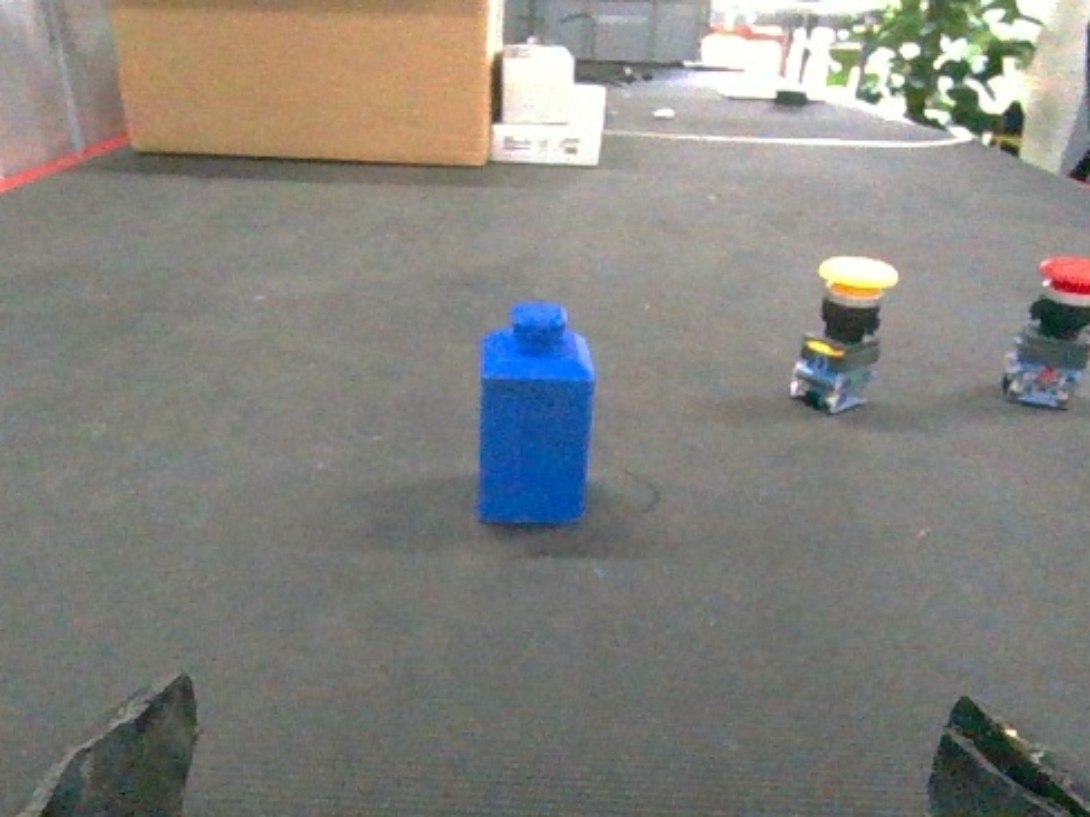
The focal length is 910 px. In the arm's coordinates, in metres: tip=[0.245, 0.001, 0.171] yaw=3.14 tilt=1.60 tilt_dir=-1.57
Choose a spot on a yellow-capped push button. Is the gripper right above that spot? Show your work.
Yellow-capped push button: pixel (854, 275)
Going straight down, the gripper lands: below the picture
Error right in the picture ≈ 0.186 m
Error up in the picture ≈ 0.398 m
Picture right, in the arm's axes = (cos(yaw), sin(yaw)) = (cos(3.14), sin(3.14)) = (-1.000, 0.002)
Picture up, in the arm's axes = (-sin(yaw), cos(yaw)) = (-0.002, -1.000)
Move = error right × picture right + error up × picture up = 0.186 × (-1.000, 0.002) + 0.398 × (-0.002, -1.000) = (-0.187, -0.398) m
New position = tip + move = (0.245, 0.001) + (-0.187, -0.398) = (0.058, -0.397) m
Distance to move = √((-0.187)² + (-0.398)²) = 0.440 m
Lined up (within 0.02 m)? 0.440 ≥ 0.02, so no
